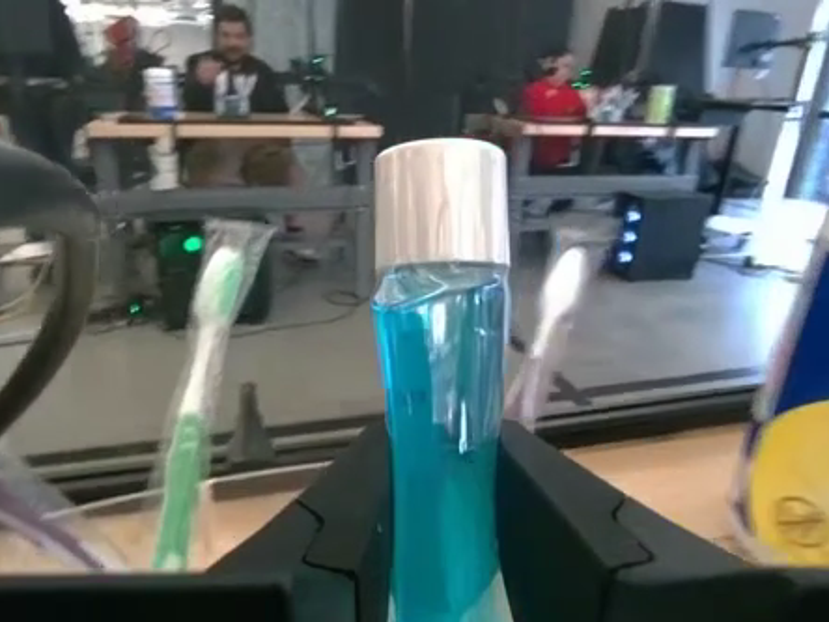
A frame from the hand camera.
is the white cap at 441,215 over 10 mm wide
Yep.
